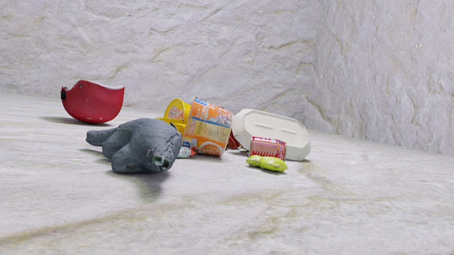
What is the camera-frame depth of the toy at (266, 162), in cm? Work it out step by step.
Opposite edges: (246, 158), (287, 167)
Real span across the view ~ 9.9 cm
Span in pixels = sqrt((287 - 246)**2 + (167 - 158)**2) = 42 px
Focal length ~ 330 px
Depth = focal length * real span / span in pixels = 330 * 9.9 / 42 = 77.8 cm
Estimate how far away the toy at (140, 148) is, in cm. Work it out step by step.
Opposite edges: (85, 140), (182, 140)
Real span across the view ~ 18.0 cm
Span in pixels = 182 - 85 = 97 px
Depth = focal length * real span / span in pixels = 330 * 18.0 / 97 = 61.2 cm
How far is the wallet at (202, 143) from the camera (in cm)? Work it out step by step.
Opposite edges: (182, 140), (225, 148)
Real span across the view ~ 13.2 cm
Span in pixels = sqrt((225 - 182)**2 + (148 - 140)**2) = 44 px
Depth = focal length * real span / span in pixels = 330 * 13.2 / 44 = 99.0 cm
